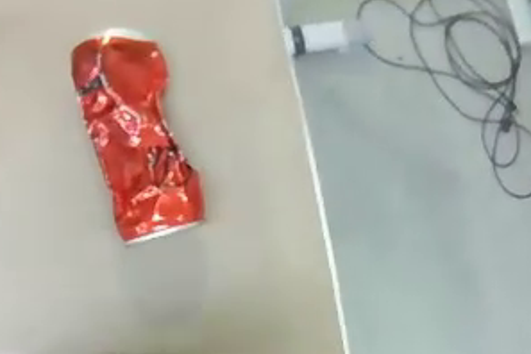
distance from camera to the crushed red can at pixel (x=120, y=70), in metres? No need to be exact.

The z-distance from the camera to the crushed red can at pixel (x=120, y=70) is 0.36 m.

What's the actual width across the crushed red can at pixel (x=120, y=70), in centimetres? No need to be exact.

A grasp on the crushed red can at pixel (x=120, y=70) requires a jaw opening of about 4 cm.

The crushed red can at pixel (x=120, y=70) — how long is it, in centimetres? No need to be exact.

Physically, the crushed red can at pixel (x=120, y=70) is about 12 cm in length.

